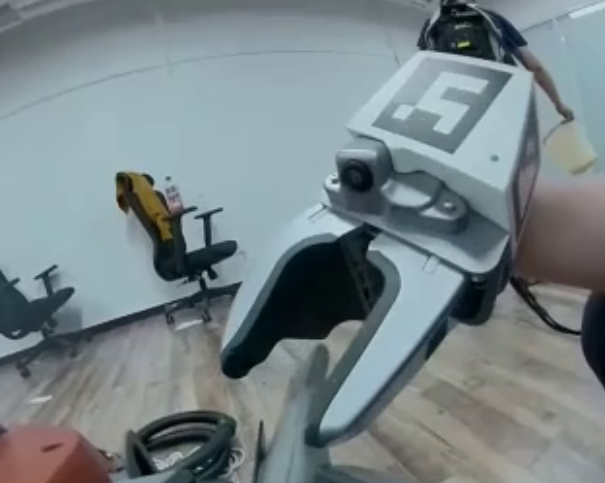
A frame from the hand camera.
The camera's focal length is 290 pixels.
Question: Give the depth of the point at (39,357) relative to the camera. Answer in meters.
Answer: I'd say 1.705 meters.

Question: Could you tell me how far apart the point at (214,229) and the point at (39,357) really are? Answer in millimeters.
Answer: Estimated: 1925 millimeters.

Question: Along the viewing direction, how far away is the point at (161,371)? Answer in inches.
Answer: 45.4 inches or so.

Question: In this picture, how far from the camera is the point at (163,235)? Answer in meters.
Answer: It's about 2.008 meters away.

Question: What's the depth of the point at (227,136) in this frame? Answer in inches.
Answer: About 106.1 inches.

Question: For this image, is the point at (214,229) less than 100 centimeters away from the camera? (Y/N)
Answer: N

